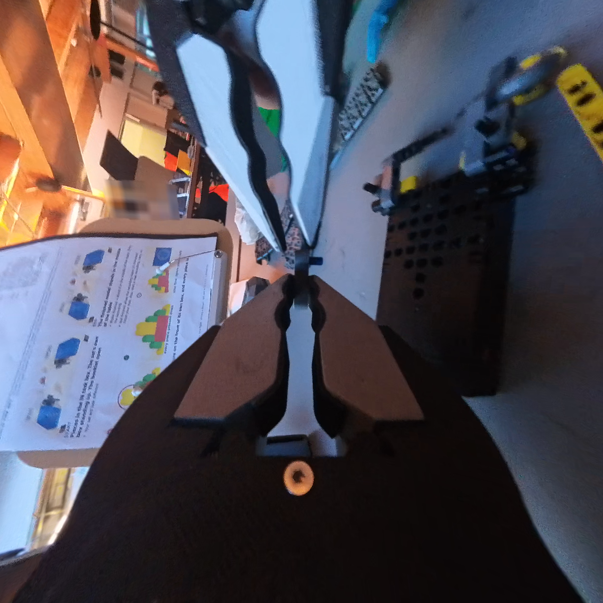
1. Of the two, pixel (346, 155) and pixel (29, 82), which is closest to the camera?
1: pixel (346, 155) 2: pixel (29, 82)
1
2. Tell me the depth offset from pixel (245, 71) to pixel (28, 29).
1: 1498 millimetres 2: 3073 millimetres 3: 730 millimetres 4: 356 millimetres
2
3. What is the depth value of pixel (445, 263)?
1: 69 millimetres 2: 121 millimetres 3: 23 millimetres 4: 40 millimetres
2
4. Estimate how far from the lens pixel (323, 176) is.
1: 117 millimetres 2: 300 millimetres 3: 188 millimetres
1
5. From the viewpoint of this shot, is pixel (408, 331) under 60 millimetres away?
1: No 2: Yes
1
